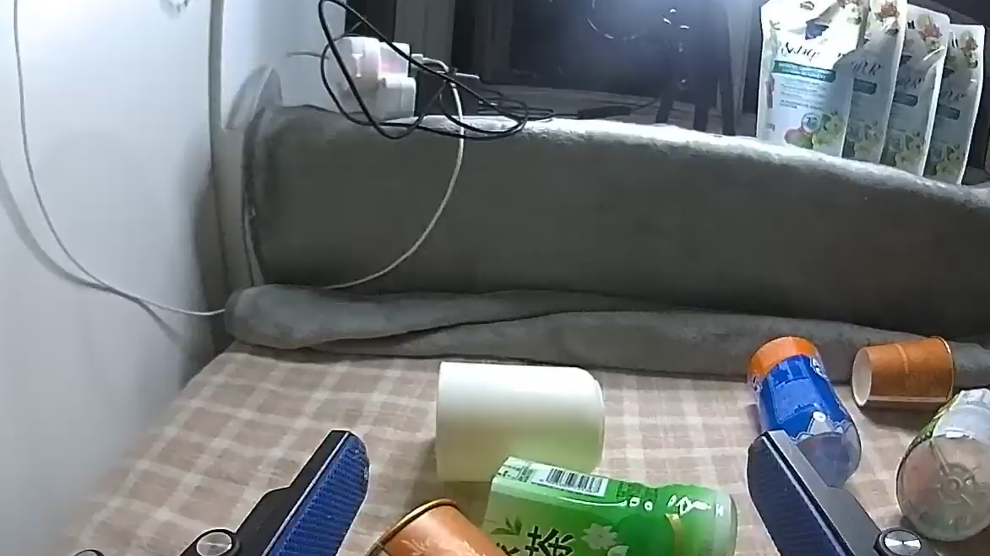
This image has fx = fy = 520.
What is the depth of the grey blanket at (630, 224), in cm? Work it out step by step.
Actual span ≈ 21.1 cm
Edges: (622, 369), (636, 125)
Span in pixels = √((636 − 622)² + (369 − 125)²) = 244 px
Depth = focal length × actual span / span in pixels = 520 × 21.1 / 244 = 45.0 cm
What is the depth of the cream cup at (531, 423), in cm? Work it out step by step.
Actual span ≈ 9.6 cm
Edges: (436, 420), (604, 427)
Span in pixels = √((604 − 436)² + (427 − 420)²) = 168 px
Depth = focal length × actual span / span in pixels = 520 × 9.6 / 168 = 29.7 cm
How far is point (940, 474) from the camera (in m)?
0.248
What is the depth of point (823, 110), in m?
0.497
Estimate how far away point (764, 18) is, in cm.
51.8
